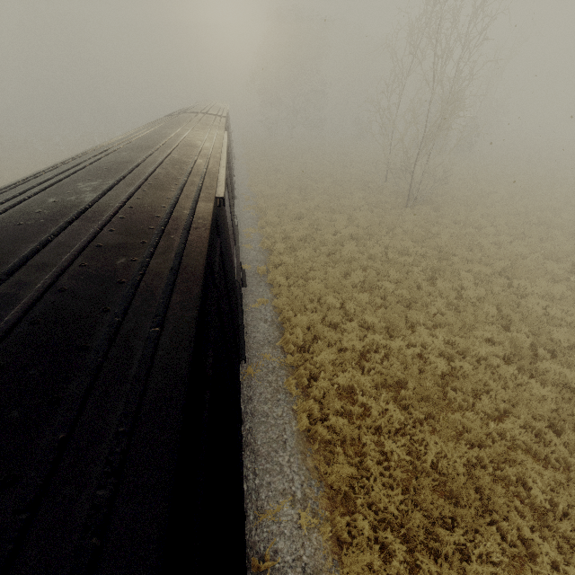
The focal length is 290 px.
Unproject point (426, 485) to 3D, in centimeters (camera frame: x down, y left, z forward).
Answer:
(392, -275, 570)

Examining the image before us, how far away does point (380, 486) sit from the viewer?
5391 millimetres

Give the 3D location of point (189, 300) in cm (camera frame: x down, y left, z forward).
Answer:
(10, 72, 211)

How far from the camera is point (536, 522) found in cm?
519

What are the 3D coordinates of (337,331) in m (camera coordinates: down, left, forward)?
(1.44, -1.62, 9.32)

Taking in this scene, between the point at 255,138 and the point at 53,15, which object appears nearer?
the point at 255,138

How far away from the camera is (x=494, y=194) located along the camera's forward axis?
1897 centimetres

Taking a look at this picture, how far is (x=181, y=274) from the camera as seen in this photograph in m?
2.37

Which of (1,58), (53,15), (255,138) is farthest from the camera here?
(1,58)

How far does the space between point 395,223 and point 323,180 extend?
963 cm

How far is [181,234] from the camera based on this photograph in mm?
2904

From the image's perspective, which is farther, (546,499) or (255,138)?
(255,138)

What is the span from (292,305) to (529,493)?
7.25 meters

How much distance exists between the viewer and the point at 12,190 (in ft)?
13.4

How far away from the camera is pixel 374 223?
629 inches

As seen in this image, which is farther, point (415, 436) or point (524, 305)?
point (524, 305)

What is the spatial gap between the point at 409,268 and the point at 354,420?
7629 millimetres

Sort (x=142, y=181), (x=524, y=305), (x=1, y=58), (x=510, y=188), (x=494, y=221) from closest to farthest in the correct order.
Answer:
(x=142, y=181) → (x=524, y=305) → (x=494, y=221) → (x=510, y=188) → (x=1, y=58)

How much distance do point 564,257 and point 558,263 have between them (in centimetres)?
41

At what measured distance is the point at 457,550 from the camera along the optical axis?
16.6ft

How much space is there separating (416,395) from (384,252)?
7.92 metres
